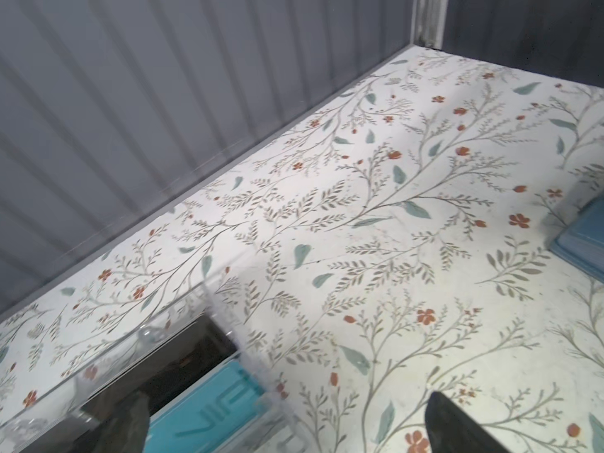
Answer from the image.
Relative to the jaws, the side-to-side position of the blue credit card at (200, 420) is 56 mm to the left.
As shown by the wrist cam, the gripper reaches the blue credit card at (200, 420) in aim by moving down.
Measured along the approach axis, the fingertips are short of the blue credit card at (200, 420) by 60 mm.
